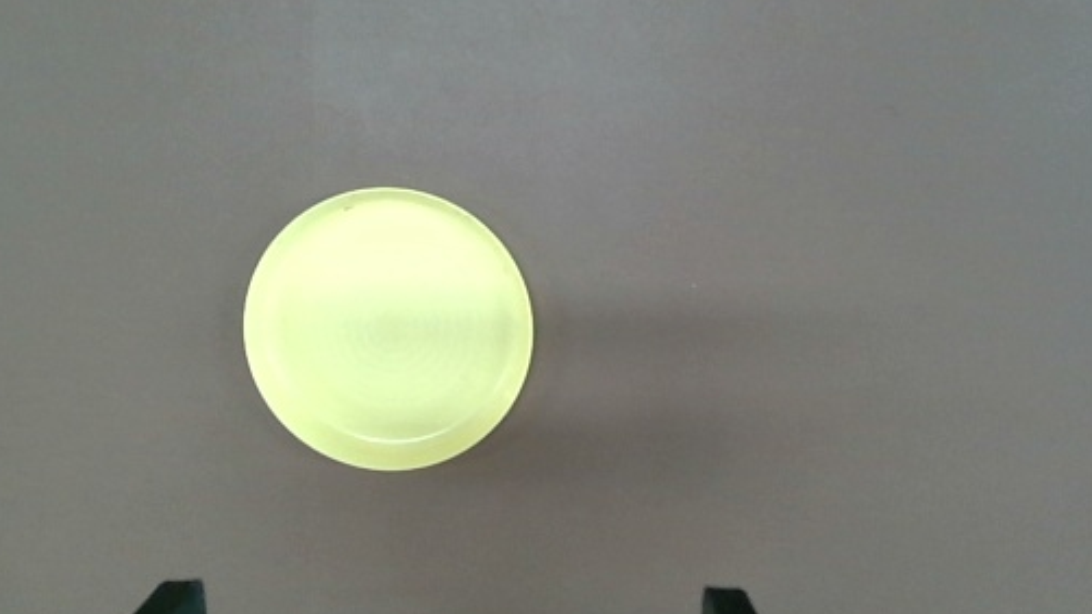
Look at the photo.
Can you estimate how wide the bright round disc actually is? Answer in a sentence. The bright round disc is roughly 0.188 metres across.
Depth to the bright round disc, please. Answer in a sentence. The bright round disc lies at roughly 0.555 metres from the camera.
